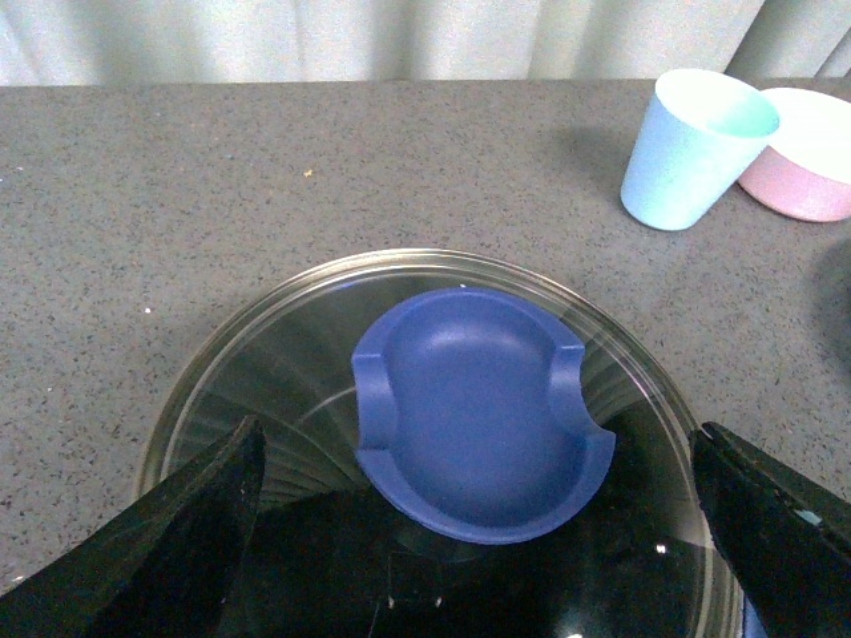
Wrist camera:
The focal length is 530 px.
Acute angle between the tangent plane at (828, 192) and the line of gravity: 13°
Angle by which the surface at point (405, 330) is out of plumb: 55°
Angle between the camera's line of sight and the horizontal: 51°
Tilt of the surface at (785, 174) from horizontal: 75°
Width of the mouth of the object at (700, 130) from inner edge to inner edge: 2.7 in
